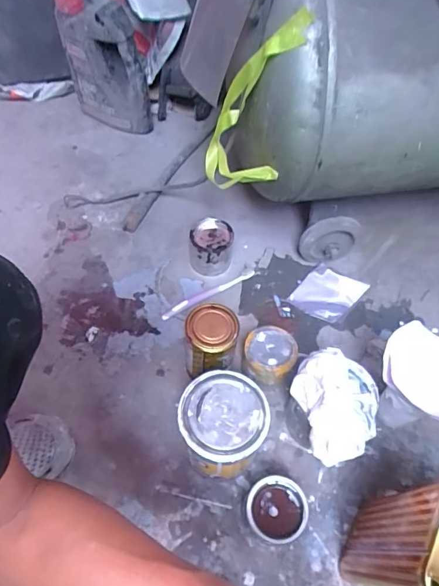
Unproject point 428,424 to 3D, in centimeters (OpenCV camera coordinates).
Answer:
(31.2, 19.7, 66.5)

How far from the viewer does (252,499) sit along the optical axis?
532 millimetres

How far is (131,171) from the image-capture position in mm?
930

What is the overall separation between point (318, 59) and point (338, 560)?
597 millimetres

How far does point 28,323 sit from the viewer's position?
1.101 feet

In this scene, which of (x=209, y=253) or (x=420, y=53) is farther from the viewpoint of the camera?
(x=209, y=253)

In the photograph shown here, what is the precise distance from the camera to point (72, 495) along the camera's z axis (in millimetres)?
326

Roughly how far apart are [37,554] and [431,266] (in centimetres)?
77.2

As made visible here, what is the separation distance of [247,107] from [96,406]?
0.473 meters

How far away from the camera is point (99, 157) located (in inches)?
37.68

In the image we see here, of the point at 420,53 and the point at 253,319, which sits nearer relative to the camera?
the point at 420,53

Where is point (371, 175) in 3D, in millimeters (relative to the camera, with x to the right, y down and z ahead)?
(198, -152, 579)

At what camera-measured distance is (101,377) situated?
68.5cm

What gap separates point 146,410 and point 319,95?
1.576ft

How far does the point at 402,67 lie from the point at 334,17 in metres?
0.090

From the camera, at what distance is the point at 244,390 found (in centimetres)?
53.9

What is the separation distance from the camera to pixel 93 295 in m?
0.767

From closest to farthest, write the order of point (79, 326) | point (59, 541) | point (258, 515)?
1. point (59, 541)
2. point (258, 515)
3. point (79, 326)

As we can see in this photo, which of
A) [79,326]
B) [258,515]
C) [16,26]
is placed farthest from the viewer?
[16,26]

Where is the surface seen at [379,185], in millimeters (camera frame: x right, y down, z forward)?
(219, -147, 610)

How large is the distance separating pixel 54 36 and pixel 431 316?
933 millimetres

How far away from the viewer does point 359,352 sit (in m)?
0.728

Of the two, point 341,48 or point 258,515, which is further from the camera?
point 258,515
